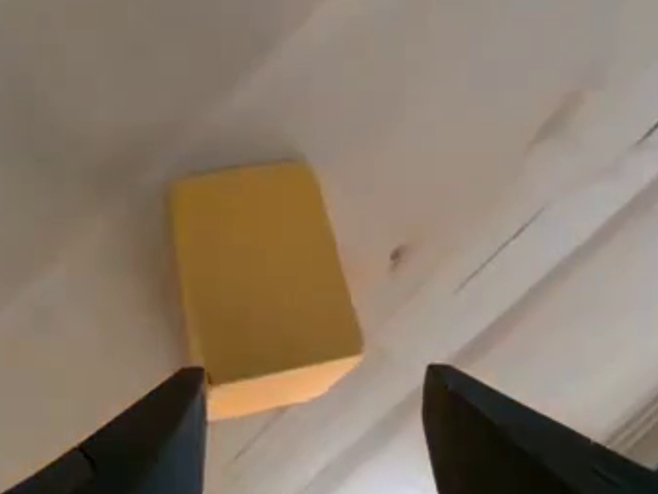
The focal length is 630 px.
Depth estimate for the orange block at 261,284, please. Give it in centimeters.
11.8 cm
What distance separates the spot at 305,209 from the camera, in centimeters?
12.6 cm
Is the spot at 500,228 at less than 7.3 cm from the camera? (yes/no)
No
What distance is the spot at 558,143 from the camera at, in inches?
6.1 in
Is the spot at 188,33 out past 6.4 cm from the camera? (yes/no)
Yes
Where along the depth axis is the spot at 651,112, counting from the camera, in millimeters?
162 mm
